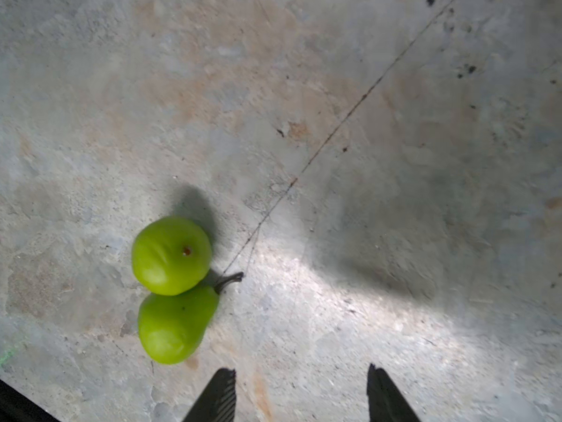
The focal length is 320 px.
- Tell me how far into the scene the pears at (171, 288) sits, measured from the camera.
[A] 214 mm
[B] 572 mm
[C] 131 mm
[D] 350 mm
- C
- From the camera, how far is the spot at (46, 236)?
[A] 186 mm
[B] 378 mm
- A
- Estimate the distance between the camera and the spot at (325, 38).
[A] 115 mm
[B] 235 mm
[C] 56 mm
- A
- How far are the spot at (46, 236) and the pears at (171, 288) from each other?
[A] 105 mm
[B] 49 mm
- A
